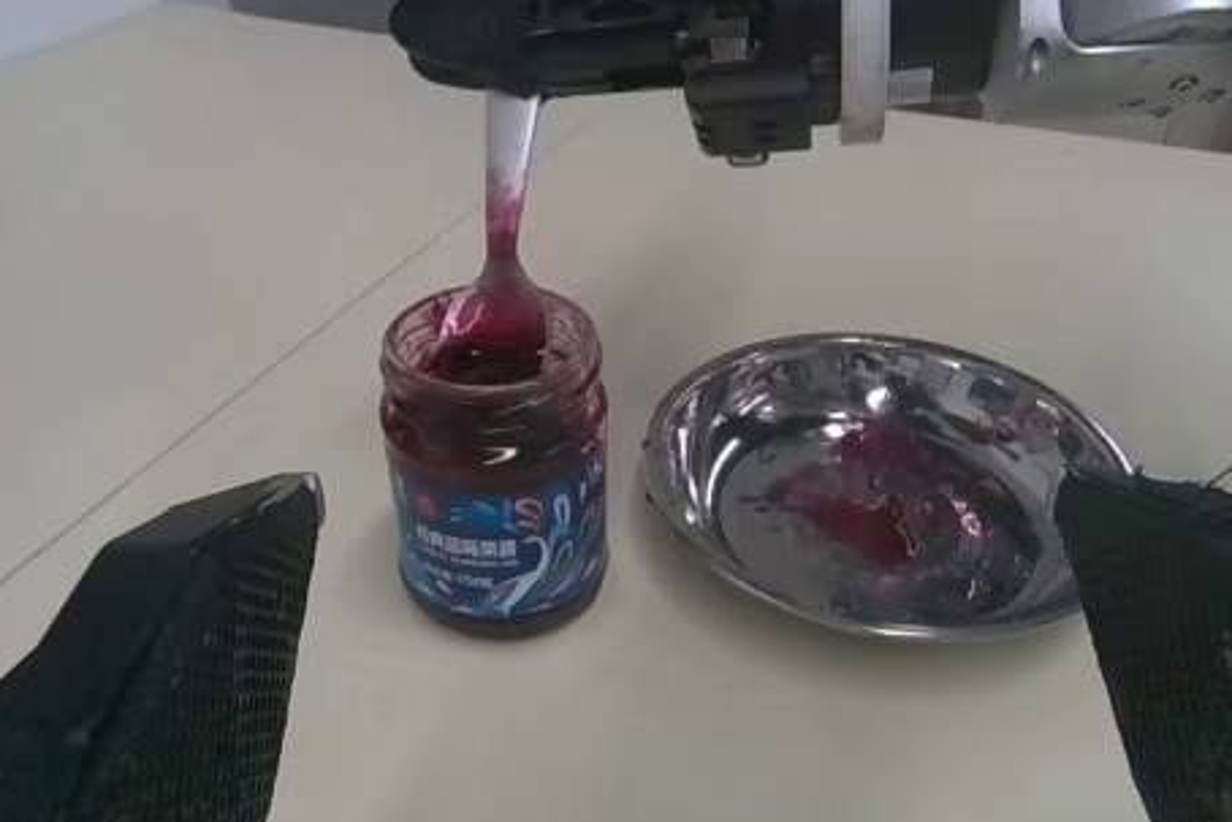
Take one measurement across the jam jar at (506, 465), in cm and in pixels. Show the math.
Actual size ~ 5.2 cm
Edges: (389, 465), (603, 465)
Apparent size = 603 - 389 = 214 px
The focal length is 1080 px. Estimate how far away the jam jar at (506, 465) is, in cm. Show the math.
Depth = focal length * actual size / apparent size = 1080 * 5.2 / 214 = 26.2 cm
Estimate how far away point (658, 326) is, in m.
0.406
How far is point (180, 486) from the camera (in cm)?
33.0
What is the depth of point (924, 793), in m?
0.240
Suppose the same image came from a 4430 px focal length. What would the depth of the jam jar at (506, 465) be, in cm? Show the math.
Depth = focal length * actual size / apparent size = 4430 * 5.2 / 214 = 107.6 cm
